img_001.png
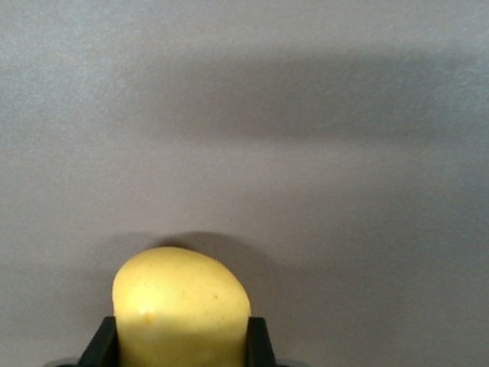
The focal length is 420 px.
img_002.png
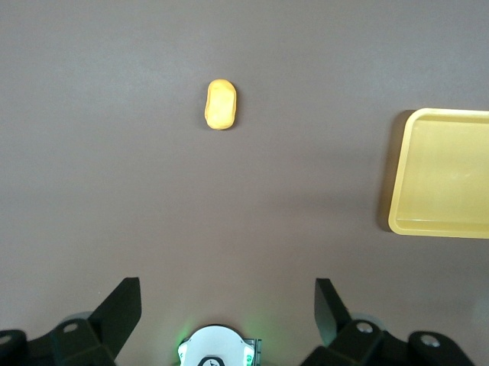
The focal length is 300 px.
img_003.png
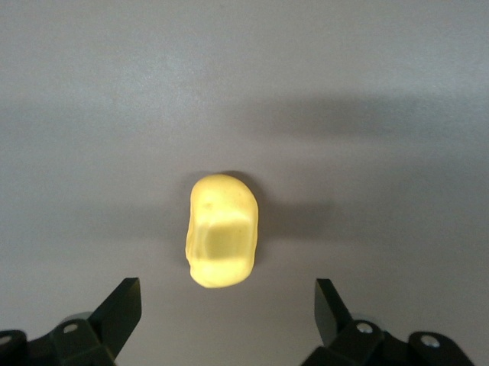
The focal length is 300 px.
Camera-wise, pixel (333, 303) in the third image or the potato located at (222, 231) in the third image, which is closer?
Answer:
pixel (333, 303) in the third image
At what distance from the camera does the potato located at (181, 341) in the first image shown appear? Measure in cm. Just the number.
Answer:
13.5
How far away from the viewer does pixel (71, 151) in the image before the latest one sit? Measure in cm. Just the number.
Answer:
62.6
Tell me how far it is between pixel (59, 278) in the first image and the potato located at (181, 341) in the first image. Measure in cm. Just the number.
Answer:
7.0
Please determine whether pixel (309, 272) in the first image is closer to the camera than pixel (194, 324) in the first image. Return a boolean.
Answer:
False
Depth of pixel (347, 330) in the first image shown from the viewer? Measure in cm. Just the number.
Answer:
17.9
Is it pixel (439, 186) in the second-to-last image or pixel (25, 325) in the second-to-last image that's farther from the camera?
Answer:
pixel (25, 325) in the second-to-last image
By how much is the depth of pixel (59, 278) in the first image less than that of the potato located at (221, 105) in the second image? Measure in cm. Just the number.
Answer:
38.2
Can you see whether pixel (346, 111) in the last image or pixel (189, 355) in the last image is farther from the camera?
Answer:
pixel (189, 355) in the last image
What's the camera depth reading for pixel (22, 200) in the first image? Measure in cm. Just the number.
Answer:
16.4
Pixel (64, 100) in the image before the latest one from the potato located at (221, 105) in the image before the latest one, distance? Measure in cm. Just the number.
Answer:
33.0
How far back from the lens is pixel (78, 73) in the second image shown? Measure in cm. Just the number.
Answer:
58.7
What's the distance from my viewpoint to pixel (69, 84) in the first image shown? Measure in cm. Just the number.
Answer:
15.5
